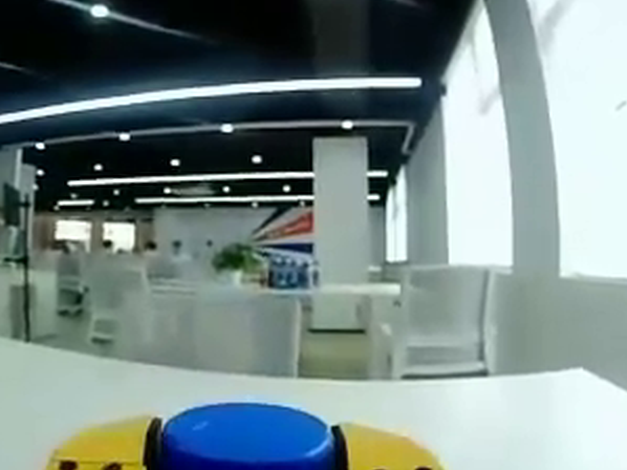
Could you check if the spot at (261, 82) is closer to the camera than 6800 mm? Yes.
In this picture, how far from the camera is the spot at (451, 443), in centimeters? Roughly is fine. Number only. 53
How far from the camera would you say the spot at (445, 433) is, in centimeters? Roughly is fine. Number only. 57
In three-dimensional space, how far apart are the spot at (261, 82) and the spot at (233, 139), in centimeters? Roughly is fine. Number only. 117
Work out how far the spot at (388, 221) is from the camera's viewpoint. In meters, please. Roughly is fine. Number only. 5.46
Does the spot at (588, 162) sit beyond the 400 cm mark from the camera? No.
